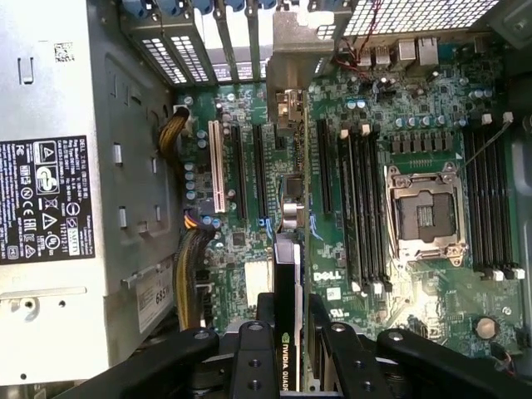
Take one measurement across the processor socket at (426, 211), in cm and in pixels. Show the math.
Real size ≈ 8.3 cm
Edges: (424, 173), (429, 258)
Apparent size = √((429 - 424)² + (258 - 173)²) = 85 px
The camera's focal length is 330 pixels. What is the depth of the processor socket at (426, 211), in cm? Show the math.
Distance from the camera = focal length · real size / apparent size = 330 · 8.3 / 85 = 32.2 cm
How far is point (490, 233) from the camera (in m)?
0.315
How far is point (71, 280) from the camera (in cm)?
17.2
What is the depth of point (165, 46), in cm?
23.2
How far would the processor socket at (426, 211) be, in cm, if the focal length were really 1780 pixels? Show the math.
Distance from the camera = focal length · real size / apparent size = 1780 · 8.3 / 85 = 173.8 cm
